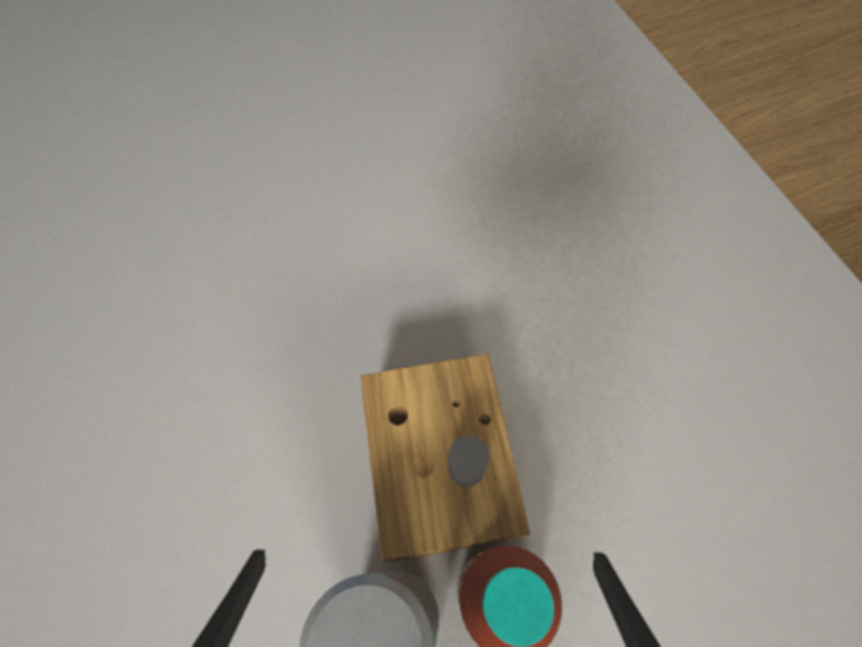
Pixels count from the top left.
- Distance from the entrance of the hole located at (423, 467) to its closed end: 0.3 cm
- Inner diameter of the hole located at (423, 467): 1.2 cm
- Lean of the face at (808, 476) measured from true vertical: 90 degrees
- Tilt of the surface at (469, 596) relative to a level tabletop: 61 degrees
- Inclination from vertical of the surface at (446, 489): 90 degrees
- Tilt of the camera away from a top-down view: 25 degrees
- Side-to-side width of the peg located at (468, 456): 2.1 cm
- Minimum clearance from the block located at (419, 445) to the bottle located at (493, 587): 0.3 cm
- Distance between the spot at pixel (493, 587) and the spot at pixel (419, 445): 9.3 cm
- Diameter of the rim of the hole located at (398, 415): 1.2 cm
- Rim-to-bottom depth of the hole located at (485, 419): 1.1 cm
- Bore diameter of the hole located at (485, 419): 0.7 cm
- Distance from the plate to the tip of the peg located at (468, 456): 3.5 cm
